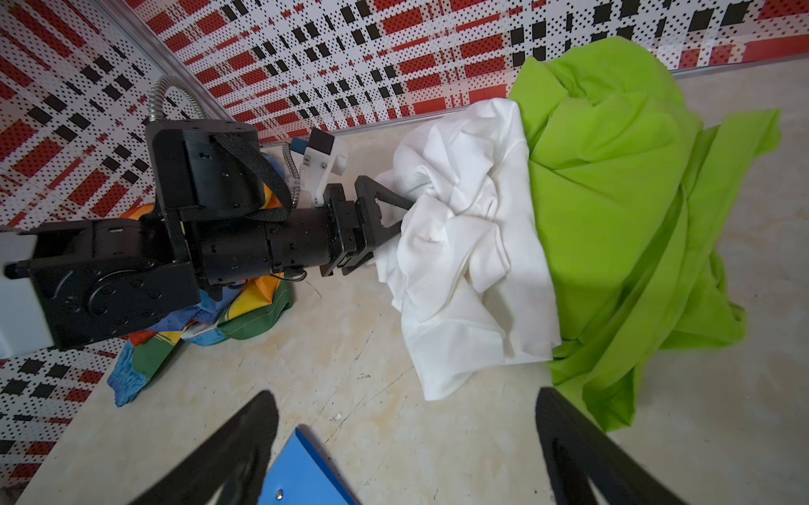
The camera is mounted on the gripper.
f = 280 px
Prompt: From fingertips to the green cloth at [636, 177], what's the distance?
A. 39.2 cm
B. 21.5 cm
C. 71.8 cm
D. 11.7 cm
Response: B

Prompt: Under 34 cm from my fingertips to the white cloth at [462, 269]?
A. Yes
B. No
Response: A

